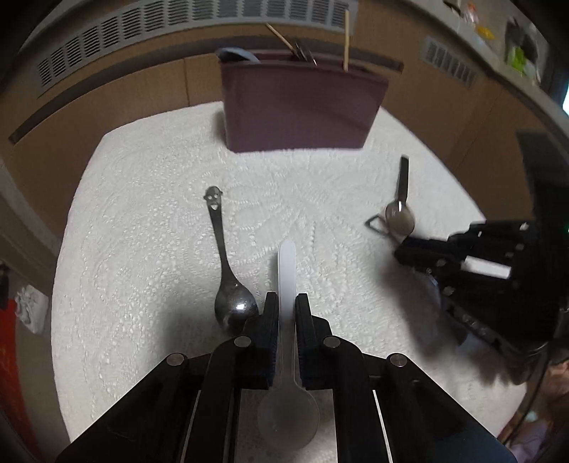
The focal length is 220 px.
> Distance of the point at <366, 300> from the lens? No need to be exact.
roughly 15 centimetres
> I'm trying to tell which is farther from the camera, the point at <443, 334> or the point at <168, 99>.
the point at <168, 99>
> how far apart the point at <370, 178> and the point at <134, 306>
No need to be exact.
roughly 26 centimetres
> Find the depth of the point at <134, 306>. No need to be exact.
roughly 13 centimetres
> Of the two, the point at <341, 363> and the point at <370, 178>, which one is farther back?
the point at <370, 178>
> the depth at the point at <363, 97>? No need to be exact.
roughly 19 centimetres
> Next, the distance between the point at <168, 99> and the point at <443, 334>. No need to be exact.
roughly 48 centimetres
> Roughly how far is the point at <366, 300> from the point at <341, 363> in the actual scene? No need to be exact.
roughly 9 centimetres
